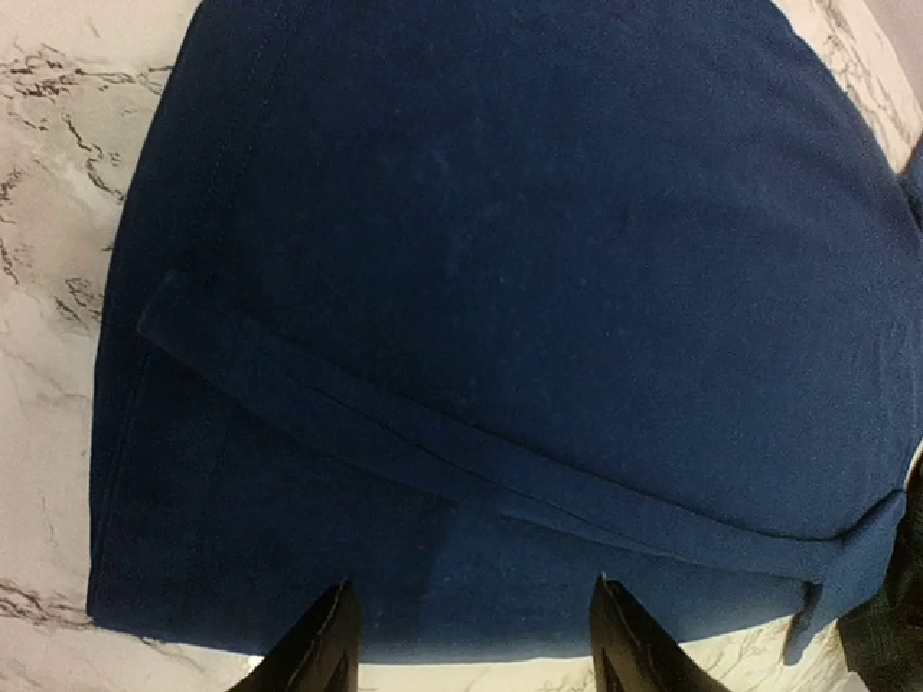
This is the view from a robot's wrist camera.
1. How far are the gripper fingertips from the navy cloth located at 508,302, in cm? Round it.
8 centimetres.
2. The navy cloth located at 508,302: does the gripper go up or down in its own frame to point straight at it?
Up.
